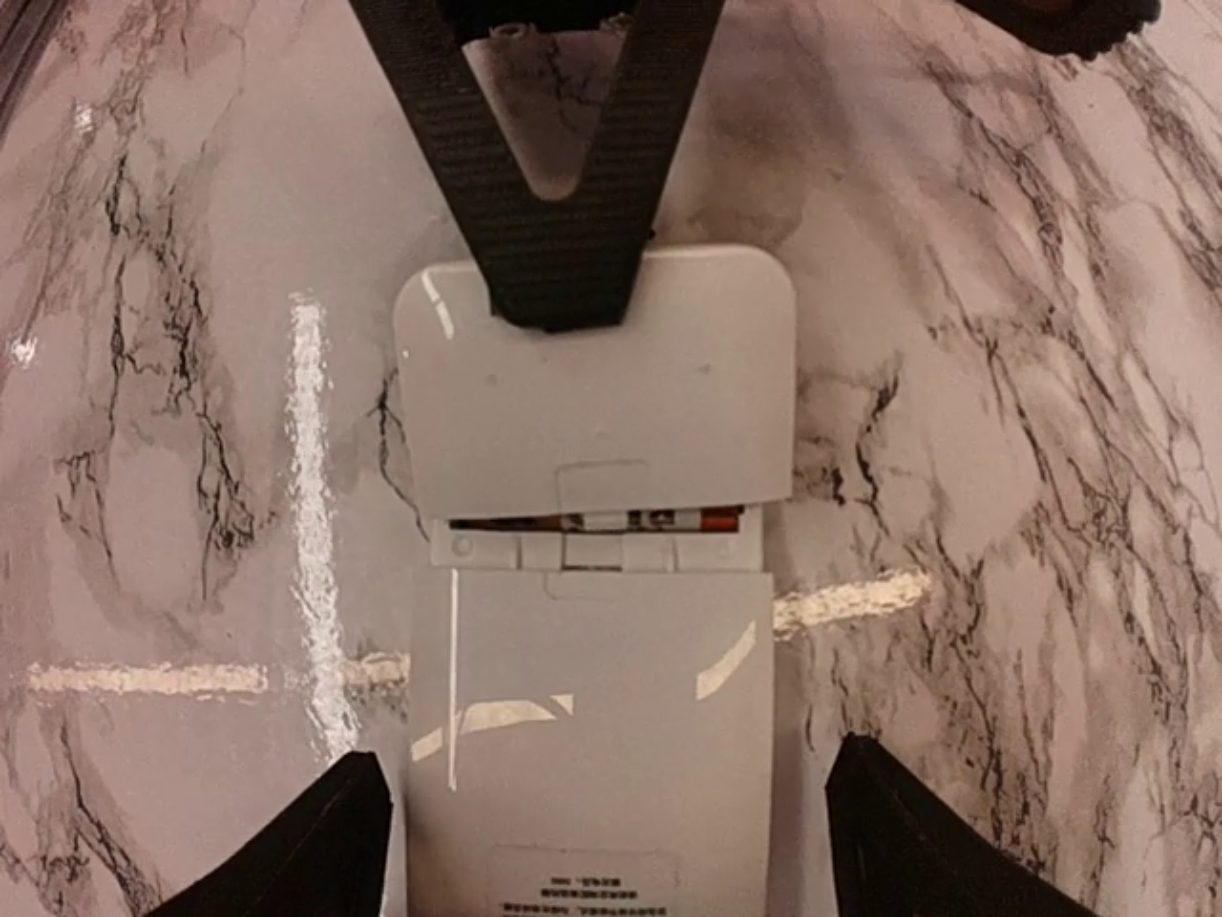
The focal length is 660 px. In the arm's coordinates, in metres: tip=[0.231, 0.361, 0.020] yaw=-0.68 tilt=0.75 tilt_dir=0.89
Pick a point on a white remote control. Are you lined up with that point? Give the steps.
White remote control: pixel (592, 726)
Where the gripper would land if lowered vertically: (610, 783)
Error right in the picture ≈ -0.002 m
Error up in the picture ≈ 0.011 m
Picture right, in the arm's axes = (cos(yaw), sin(yaw)) = (cos(-0.68), sin(-0.68)) = (0.778, -0.629)
Picture up, in the arm's axes = (-sin(yaw), cos(yaw)) = (0.629, 0.778)
Move = error right · picture right + error up · picture up = -0.002 · (0.778, -0.629) + 0.011 · (0.629, 0.778) = (0.005, 0.010) m
Target = tip + move = (0.231, 0.361) + (0.005, 0.010) = (0.236, 0.371) m
Length of the move = √(0.005² + 0.010²) = 0.011 m
Lined up (within 0.02 m)? 0.011 < 0.02, so yes
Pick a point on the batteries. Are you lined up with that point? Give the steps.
Batteries: pixel (631, 518)
Where the gripper would land if lowered vertically: (610, 783)
Error right in the picture ≈ 0.003 m
Error up in the picture ≈ 0.041 m
Picture right, in the arm's axes = (cos(yaw), sin(yaw)) = (cos(-0.68), sin(-0.68)) = (0.778, -0.629)
Picture up, in the arm's axes = (-sin(yaw), cos(yaw)) = (0.629, 0.778)
Move = error right · picture right + error up · picture up = 0.003 · (0.778, -0.629) + 0.041 · (0.629, 0.778) = (0.028, 0.030) m
Target = tip + move = (0.231, 0.361) + (0.028, 0.030) = (0.259, 0.391) m
Length of the move = √(0.028² + 0.030²) = 0.041 m
Lined up (within 0.02 m)? 0.041 ≥ 0.02, so no
